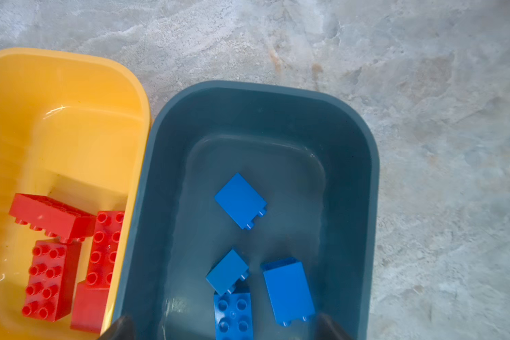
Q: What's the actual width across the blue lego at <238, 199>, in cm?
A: 3.8 cm.
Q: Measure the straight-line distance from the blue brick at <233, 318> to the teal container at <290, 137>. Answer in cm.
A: 15.9 cm.
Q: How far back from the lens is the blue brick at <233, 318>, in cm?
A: 19.3 cm.
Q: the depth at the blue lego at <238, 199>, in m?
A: 0.207 m.
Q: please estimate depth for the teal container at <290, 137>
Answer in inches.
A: 8.5 in.
